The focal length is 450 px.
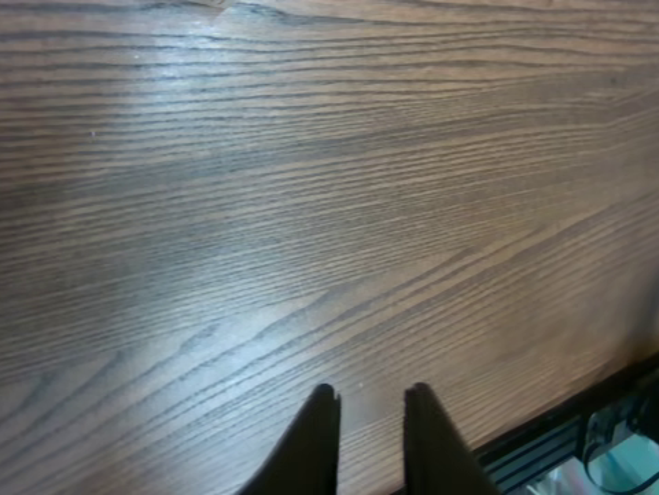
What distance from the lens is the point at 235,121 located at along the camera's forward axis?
0.225m

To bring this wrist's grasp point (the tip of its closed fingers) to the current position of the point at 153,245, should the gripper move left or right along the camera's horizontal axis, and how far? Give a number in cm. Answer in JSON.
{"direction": "left", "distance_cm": 9.4}

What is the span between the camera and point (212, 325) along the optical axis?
0.256 meters

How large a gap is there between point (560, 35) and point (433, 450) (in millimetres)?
313

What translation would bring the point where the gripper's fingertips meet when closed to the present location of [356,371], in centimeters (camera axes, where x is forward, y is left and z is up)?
(21.6, -1.2, -5.3)

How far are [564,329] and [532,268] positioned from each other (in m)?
0.092

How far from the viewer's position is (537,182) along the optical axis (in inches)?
12.66

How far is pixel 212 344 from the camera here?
0.853 ft

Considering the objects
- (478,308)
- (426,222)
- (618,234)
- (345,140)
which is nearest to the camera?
(345,140)

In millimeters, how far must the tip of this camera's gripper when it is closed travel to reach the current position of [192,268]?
167

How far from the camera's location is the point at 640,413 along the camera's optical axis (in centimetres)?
43.6

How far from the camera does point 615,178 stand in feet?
1.169

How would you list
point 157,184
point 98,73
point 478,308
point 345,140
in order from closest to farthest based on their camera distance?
point 98,73, point 157,184, point 345,140, point 478,308

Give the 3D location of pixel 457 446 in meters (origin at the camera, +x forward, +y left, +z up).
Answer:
(0.066, -0.020, -0.030)

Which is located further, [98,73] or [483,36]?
[483,36]

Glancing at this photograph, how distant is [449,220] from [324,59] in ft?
0.439

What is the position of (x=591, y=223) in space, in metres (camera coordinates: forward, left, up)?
(0.363, -0.223, 0.021)

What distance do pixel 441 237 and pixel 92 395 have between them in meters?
0.225

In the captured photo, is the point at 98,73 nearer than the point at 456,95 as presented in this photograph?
Yes

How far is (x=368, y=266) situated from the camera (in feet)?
0.935

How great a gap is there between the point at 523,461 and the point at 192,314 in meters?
0.349

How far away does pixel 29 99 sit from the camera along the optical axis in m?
0.191

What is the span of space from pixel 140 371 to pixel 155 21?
0.174 meters

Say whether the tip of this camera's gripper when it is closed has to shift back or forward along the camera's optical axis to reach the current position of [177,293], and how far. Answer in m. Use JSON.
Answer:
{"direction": "forward", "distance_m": 0.147}

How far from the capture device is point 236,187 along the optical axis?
23.6 cm

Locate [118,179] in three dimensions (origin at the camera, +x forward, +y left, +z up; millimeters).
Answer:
(214, 97, 31)

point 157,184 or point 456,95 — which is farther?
point 456,95
